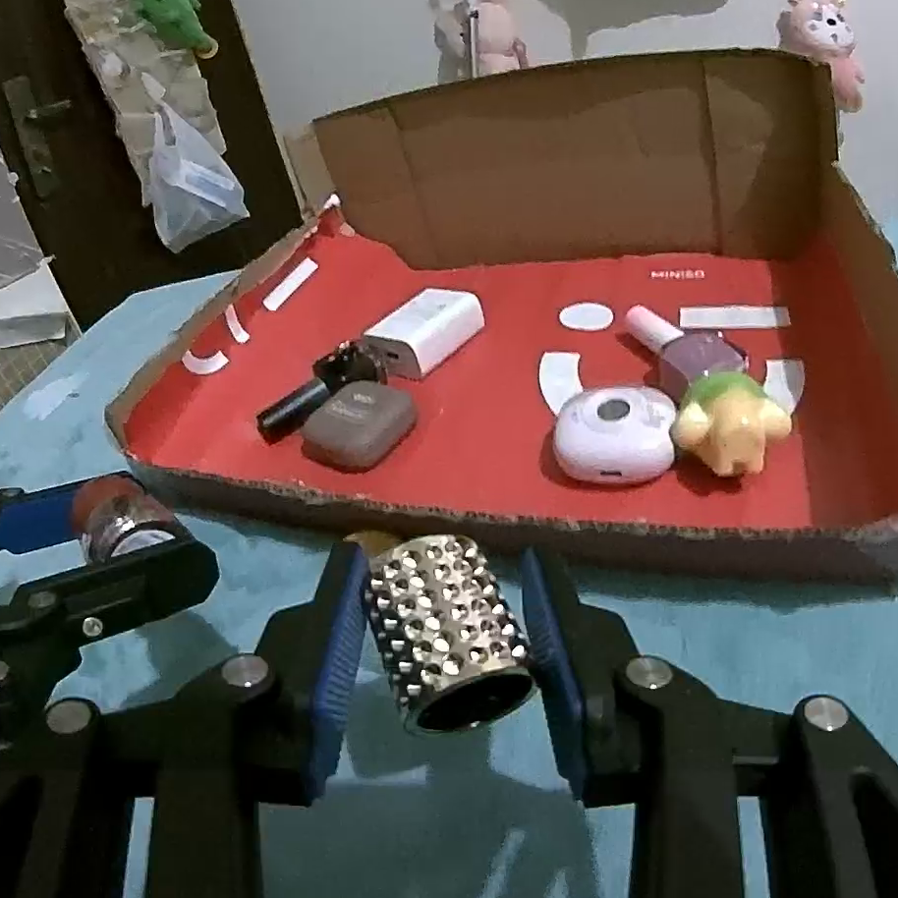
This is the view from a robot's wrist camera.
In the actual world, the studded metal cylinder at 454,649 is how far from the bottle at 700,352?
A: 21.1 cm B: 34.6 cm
A
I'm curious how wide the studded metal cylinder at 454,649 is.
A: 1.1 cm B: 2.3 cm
B
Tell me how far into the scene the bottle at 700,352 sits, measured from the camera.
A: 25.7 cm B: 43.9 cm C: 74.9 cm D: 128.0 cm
A
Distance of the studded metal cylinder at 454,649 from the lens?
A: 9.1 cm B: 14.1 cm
A
